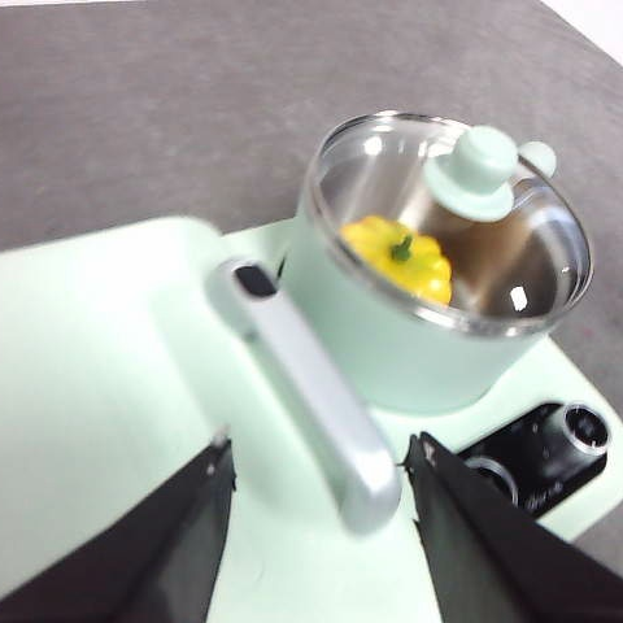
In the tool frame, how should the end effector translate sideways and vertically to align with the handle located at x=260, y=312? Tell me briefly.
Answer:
You'd move 2.9 cm to the left and 2.1 cm down.
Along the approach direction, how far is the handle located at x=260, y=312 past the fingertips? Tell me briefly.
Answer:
Something like 14.1 cm.
